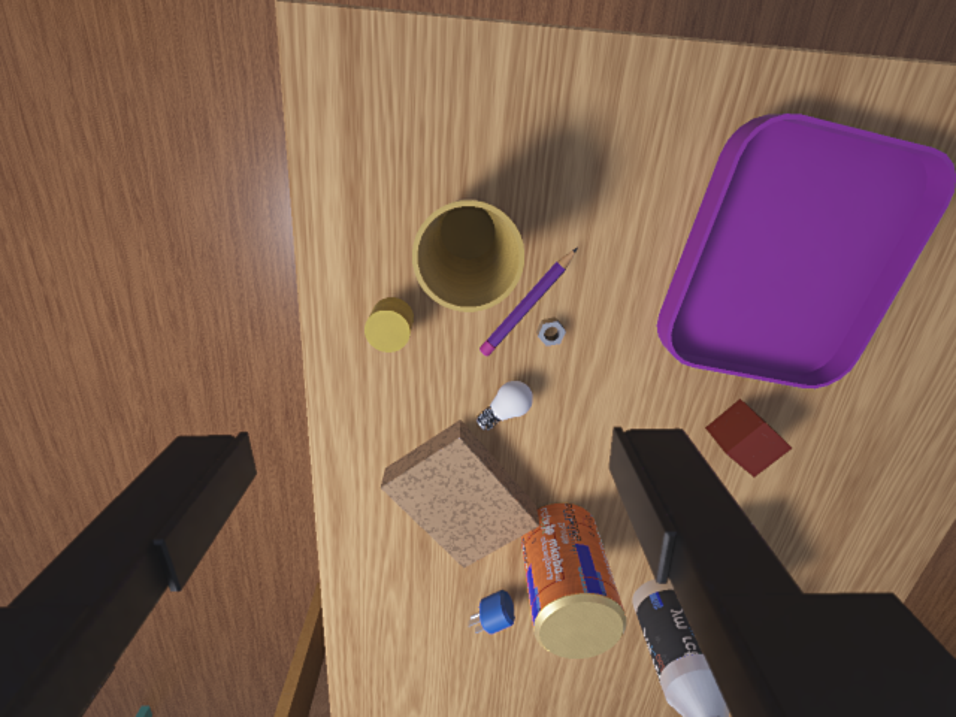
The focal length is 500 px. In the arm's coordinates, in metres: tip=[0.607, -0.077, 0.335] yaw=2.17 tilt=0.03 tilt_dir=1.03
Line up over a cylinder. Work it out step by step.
Cylinder: pixel (389, 324)
Spot straight below the gripper: (455, 227)
Error right in the picture ≈ -0.049 m
Error up in the picture ≈ -0.065 m
Picture right, in the arm's axes = (cos(yaw), sin(yaw)) = (cos(2.17), sin(2.17)) = (-0.564, 0.826)
Picture up, in the arm's axes = (-sin(yaw), cos(yaw)) = (-0.826, -0.564)
Move = error right · picture right + error up · picture up = -0.049 · (-0.564, 0.826) + (-0.065) · (-0.826, -0.564) = (0.081, -0.004) m
Goal = tip + move = (0.607, -0.077) + (0.081, -0.004) = (0.688, -0.081) m
Distance to move = √(0.081² + (-0.004)²) = 0.081 m
Lined up already (within 0.02 m)? 0.081 ≥ 0.02, so no
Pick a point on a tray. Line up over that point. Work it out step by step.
Tray: pixel (801, 248)
Spot straight below the gripper: (455, 227)
Error right in the picture ≈ 0.260 m
Error up in the picture ≈ -0.019 m
Picture right, in the arm's axes = (cos(yaw), sin(yaw)) = (cos(2.17), sin(2.17)) = (-0.564, 0.826)
Picture up, in the arm's axes = (-sin(yaw), cos(yaw)) = (-0.826, -0.564)
Move = error right · picture right + error up · picture up = 0.260 · (-0.564, 0.826) + (-0.019) · (-0.826, -0.564) = (-0.131, 0.225) m
Goal = tip + move = (0.607, -0.077) + (-0.131, 0.225) = (0.476, 0.148) m
Distance to move = √((-0.131)² + 0.225²) = 0.260 m
Lined up already (within 0.02 m)? 0.260 ≥ 0.02, so no
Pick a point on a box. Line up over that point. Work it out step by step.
Box: pixel (460, 495)
Spot straight below the gripper: (455, 227)
Error right in the picture ≈ 0.000 m
Error up in the picture ≈ -0.225 m
Picture right, in the arm's axes = (cos(yaw), sin(yaw)) = (cos(2.17), sin(2.17)) = (-0.564, 0.826)
Picture up, in the arm's axes = (-sin(yaw), cos(yaw)) = (-0.826, -0.564)
Move = error right · picture right + error up · picture up = 0.000 · (-0.564, 0.826) + (-0.225) · (-0.826, -0.564) = (0.186, 0.127) m
Goal = tip + move = (0.607, -0.077) + (0.186, 0.127) = (0.793, 0.050) m
Distance to move = √(0.186² + 0.127²) = 0.225 m
Lined up already (within 0.02 m)? 0.225 ≥ 0.02, so no
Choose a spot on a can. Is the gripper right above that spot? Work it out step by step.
Can: pixel (571, 584)
Spot straight below the gripper: (455, 227)
Error right in the picture ≈ 0.085 m
Error up in the picture ≈ -0.258 m
Picture right, in the arm's axes = (cos(yaw), sin(yaw)) = (cos(2.17), sin(2.17)) = (-0.564, 0.826)
Picture up, in the arm's axes = (-sin(yaw), cos(yaw)) = (-0.826, -0.564)
Move = error right · picture right + error up · picture up = 0.085 · (-0.564, 0.826) + (-0.258) · (-0.826, -0.564) = (0.165, 0.216) m
Goal = tip + move = (0.607, -0.077) + (0.165, 0.216) = (0.772, 0.139) m
Distance to move = √(0.165² + 0.216²) = 0.272 m
Lined up (within 0.02 m)? 0.272 ≥ 0.02, so no
